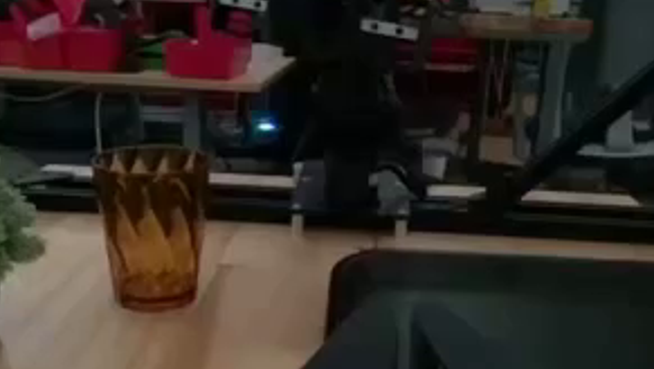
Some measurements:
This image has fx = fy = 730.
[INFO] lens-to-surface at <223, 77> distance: 83 inches
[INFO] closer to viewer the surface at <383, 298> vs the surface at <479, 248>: the surface at <383, 298>
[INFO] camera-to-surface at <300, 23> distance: 22 inches
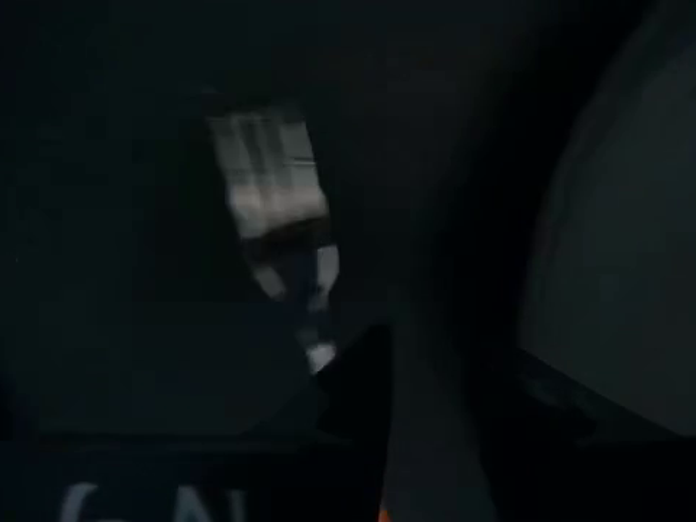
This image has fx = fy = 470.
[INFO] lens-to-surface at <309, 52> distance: 5 inches
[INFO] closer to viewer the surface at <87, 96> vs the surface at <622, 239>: the surface at <87, 96>
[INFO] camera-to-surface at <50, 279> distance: 5 inches
